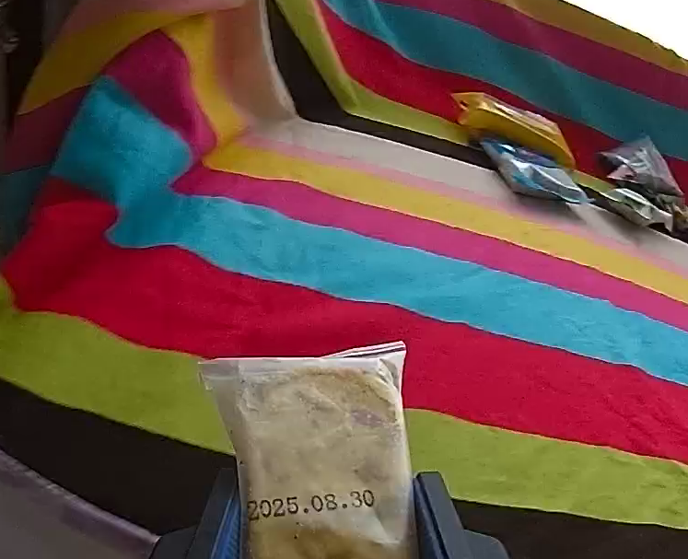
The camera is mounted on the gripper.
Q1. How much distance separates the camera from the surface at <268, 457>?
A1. 11.1 cm.

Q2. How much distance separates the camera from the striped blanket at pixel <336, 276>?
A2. 30.9 cm.

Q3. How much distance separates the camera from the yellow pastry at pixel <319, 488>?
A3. 10.8 cm.

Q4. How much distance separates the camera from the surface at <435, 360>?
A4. 27.4 cm.

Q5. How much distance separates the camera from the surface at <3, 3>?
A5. 34.6 cm.

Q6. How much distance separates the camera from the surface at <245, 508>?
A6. 10.5 cm.

